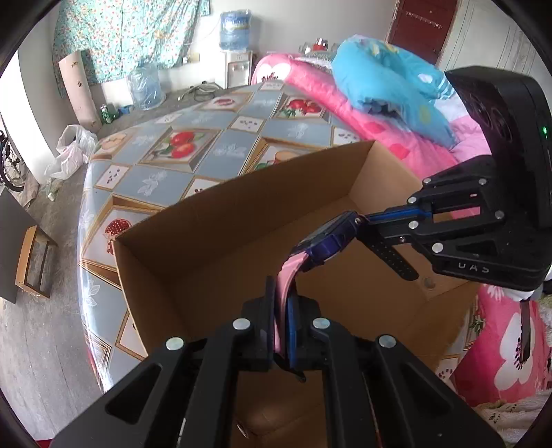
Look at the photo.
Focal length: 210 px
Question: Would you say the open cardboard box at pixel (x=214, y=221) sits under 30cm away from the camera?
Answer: yep

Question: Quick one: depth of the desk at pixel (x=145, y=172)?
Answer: The camera is 31.3cm from the desk at pixel (x=145, y=172).

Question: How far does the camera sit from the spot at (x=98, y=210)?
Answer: It's 26.3cm away.

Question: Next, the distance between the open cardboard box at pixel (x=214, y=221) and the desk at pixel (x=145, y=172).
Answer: About 23.0cm, straight-line.

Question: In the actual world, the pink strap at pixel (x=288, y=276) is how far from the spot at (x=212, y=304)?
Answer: Estimated: 14.8cm.

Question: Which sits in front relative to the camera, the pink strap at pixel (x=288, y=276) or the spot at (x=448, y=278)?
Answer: That would be the pink strap at pixel (x=288, y=276).

